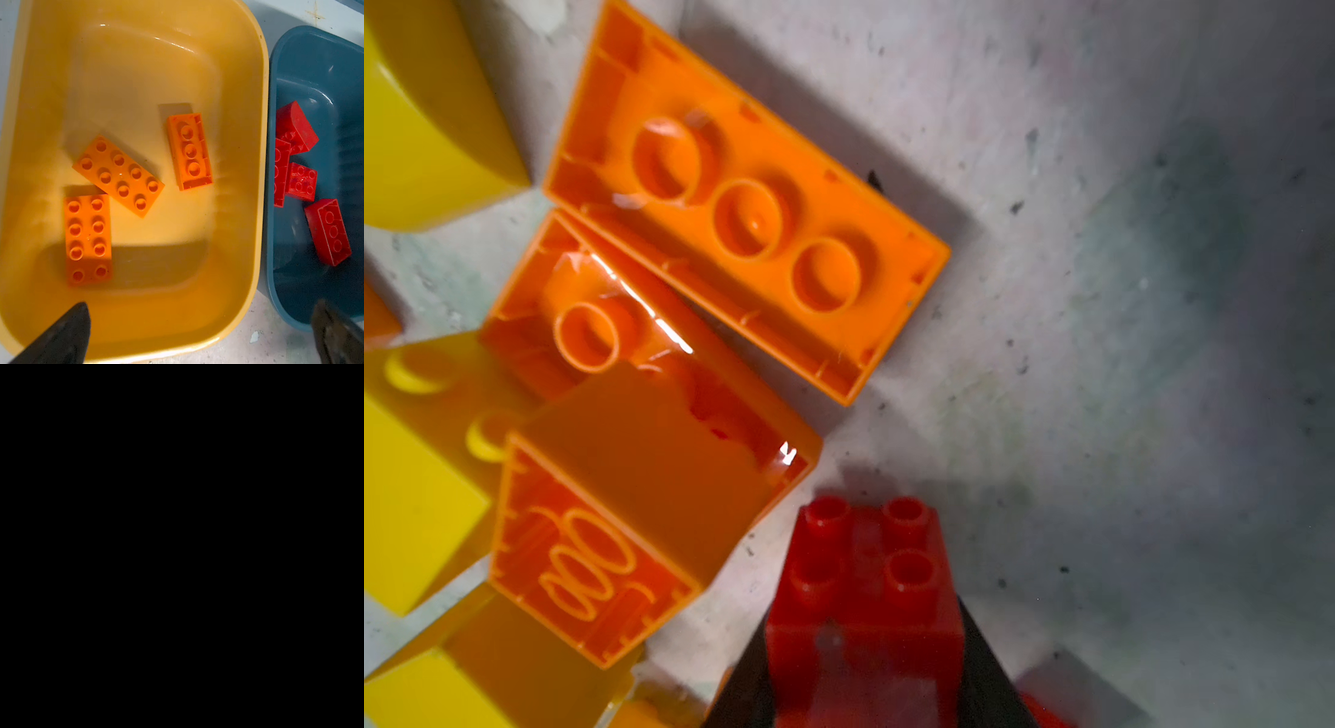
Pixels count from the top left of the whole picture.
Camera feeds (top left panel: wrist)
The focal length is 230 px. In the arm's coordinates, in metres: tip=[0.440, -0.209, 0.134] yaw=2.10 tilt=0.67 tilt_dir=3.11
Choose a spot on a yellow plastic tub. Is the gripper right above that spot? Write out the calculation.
Yellow plastic tub: pixel (130, 62)
Where the gripper would land: (146, 250)
Gap right in the picture: about -0.017 m
Gap up in the picture: about 0.157 m
Picture right, in the arm's axes = (cos(yaw), sin(yaw)) = (cos(2.10), sin(2.10)) = (-0.505, 0.863)
Picture up, in the arm's axes = (-sin(yaw), cos(yaw)) = (-0.863, -0.505)
Move = gap right * picture right + gap up * picture up = -0.017 * (-0.505, 0.863) + 0.157 * (-0.863, -0.505) = (-0.127, -0.094) m
Target = tip + move = (0.440, -0.209) + (-0.127, -0.094) = (0.313, -0.303) m
Length of the move = sqrt((-0.127)^2 + (-0.094)^2) = 0.158 m
Lined up (within 0.02 m)? 0.158 >= 0.02, so no
